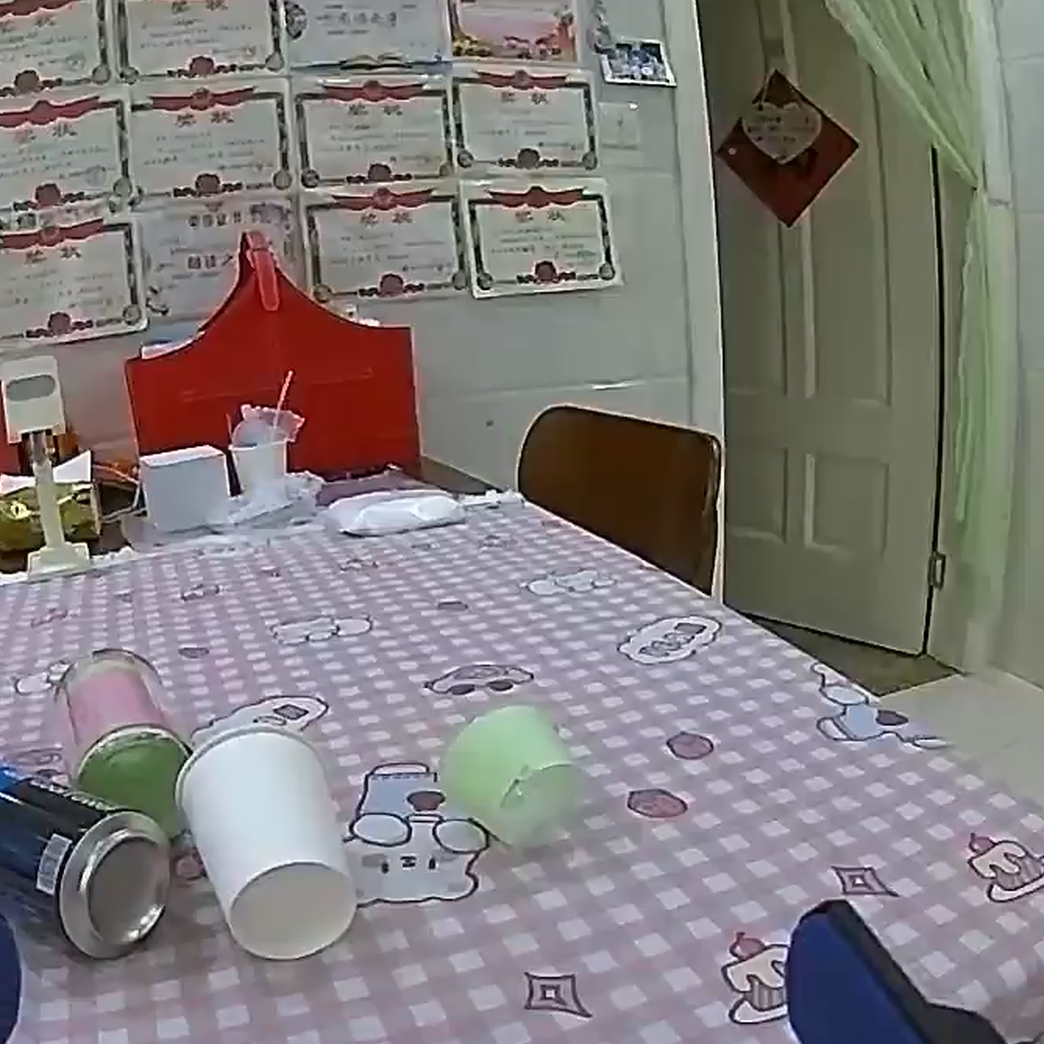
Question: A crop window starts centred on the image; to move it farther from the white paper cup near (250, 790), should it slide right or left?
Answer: right

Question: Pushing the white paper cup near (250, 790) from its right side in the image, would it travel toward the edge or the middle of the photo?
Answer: the edge

